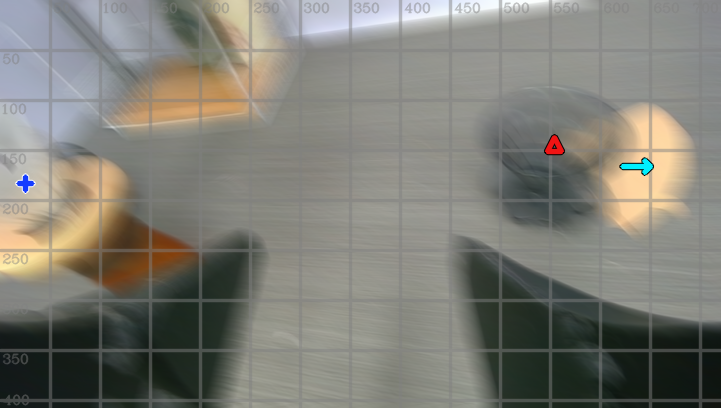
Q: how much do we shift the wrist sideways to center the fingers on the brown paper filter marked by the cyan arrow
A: Right: 0.274 m
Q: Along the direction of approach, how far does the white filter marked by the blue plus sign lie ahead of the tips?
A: 0.096 m
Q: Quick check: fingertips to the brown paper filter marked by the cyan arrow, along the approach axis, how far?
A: 0.165 m
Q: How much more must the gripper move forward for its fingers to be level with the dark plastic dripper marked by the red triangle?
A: 0.181 m
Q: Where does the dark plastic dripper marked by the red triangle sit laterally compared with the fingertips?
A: Right: 0.183 m
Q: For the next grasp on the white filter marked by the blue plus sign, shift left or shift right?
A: Left
